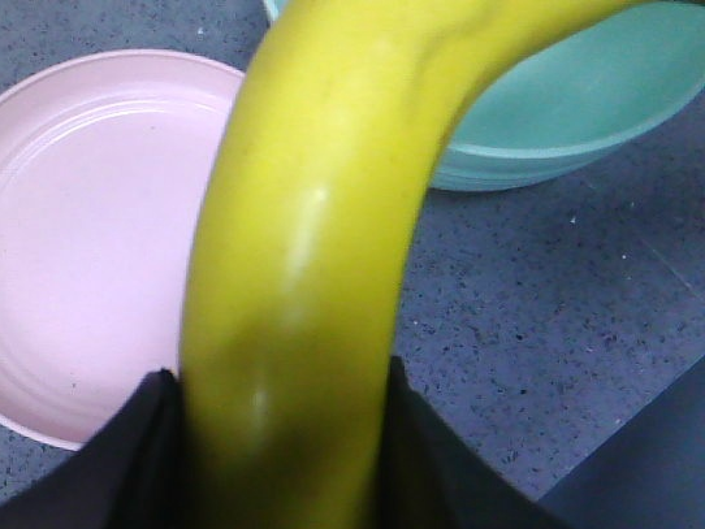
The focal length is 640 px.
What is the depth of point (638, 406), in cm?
30.0
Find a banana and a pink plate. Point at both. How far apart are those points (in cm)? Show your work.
Banana: at (359, 87), depth: about 10.4 cm
Pink plate: at (56, 220), depth: about 31.8 cm
Gap in the image plane: about 12.7 cm
Depth gap = 31.8 - 10.4 = 21.4 cm
Straight-line distance = sqrt(gap in the image plane^2 + depth gap^2) = sqrt(12.7^2 + 21.4^2) = 24.9 cm
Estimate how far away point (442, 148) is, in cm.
11.7
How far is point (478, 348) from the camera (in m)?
0.307
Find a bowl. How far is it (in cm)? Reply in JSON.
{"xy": [605, 85], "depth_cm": 31.1}
